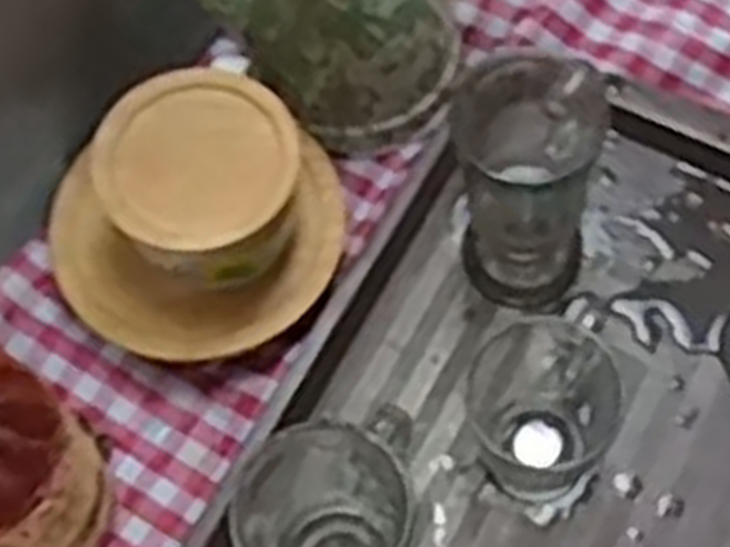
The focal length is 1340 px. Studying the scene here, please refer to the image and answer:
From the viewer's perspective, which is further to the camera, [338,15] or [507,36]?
[507,36]

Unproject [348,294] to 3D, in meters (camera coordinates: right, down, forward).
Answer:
(-0.009, 0.011, 0.723)

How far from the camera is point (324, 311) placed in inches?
28.21

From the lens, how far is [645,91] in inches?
29.86

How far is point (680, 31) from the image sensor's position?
0.77 meters

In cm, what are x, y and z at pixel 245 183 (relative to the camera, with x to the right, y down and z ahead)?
(-5.7, -4.4, 65.3)

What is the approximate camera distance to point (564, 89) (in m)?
0.64

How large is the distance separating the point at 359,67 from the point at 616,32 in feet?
0.56

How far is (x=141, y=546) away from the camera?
69.3cm

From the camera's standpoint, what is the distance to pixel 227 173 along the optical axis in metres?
0.66

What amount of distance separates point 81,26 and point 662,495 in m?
0.38

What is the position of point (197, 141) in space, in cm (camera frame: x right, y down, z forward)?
(-8.2, -6.5, 66.1)

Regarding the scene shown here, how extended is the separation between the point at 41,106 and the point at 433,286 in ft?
0.74

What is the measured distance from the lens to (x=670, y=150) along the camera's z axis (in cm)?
75.3

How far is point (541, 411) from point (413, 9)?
0.716 feet

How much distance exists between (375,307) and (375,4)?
0.17m

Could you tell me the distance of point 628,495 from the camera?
687mm

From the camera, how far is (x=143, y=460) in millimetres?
709

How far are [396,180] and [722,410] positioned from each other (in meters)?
0.22

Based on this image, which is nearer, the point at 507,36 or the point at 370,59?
the point at 370,59
